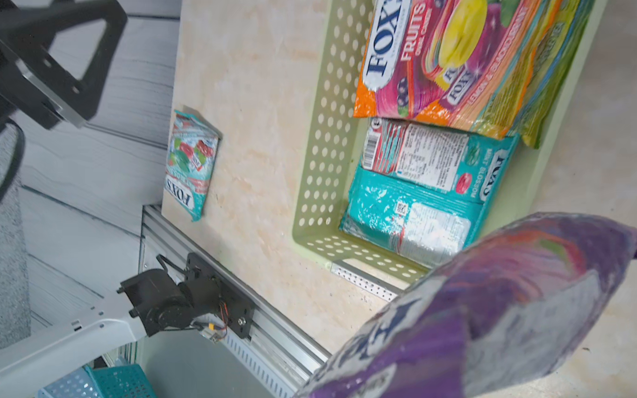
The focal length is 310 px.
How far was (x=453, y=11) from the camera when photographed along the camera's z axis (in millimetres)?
281

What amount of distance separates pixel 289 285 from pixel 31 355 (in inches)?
12.94

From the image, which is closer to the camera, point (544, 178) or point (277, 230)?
point (544, 178)

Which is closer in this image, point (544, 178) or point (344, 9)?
point (544, 178)

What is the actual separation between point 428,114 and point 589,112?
0.406 feet

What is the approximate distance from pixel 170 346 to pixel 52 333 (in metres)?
0.354

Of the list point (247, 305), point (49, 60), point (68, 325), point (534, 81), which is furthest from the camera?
point (247, 305)

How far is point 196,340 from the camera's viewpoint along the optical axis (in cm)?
64.1

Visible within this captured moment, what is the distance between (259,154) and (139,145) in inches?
14.34

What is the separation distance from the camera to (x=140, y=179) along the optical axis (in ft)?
2.436

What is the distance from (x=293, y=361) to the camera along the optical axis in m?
0.470

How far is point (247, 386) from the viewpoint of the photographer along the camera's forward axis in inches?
21.17

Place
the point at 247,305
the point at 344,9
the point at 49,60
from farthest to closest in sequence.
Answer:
the point at 247,305
the point at 344,9
the point at 49,60

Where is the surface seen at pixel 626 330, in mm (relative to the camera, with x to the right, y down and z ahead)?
(249, 99, 236)

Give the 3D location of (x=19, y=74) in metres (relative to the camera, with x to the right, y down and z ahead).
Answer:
(-0.204, -0.078, 0.233)

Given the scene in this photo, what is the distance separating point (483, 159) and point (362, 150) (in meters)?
0.129

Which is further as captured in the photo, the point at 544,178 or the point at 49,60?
the point at 544,178

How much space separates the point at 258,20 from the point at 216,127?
0.580 ft

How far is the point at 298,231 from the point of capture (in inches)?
14.11

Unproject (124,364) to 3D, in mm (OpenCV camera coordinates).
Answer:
(-533, 425, 827)

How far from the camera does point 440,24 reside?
0.947 ft

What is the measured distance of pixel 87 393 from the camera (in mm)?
663

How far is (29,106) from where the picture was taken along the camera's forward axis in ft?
0.812
